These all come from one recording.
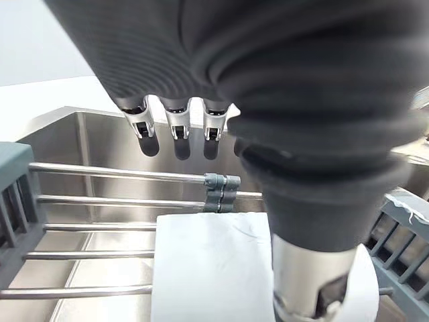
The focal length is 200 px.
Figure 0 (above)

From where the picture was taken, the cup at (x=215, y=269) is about 5 inches away.
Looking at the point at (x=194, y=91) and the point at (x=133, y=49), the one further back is the point at (x=194, y=91).
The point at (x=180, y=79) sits 3 inches from the camera.
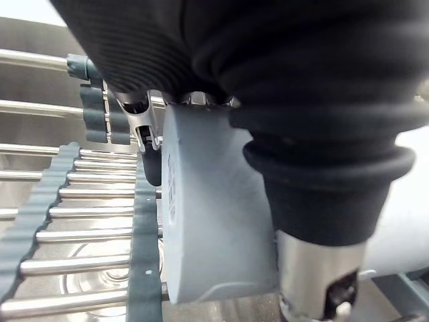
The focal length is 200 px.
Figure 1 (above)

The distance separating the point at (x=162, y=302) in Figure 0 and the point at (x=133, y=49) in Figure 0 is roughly 5 inches.
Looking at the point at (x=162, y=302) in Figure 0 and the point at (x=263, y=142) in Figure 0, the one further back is the point at (x=162, y=302) in Figure 0.
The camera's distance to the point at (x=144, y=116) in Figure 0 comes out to 6 inches.
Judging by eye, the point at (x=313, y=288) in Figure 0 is 3 inches from the camera.
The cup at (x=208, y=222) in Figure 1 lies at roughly 3 inches from the camera.
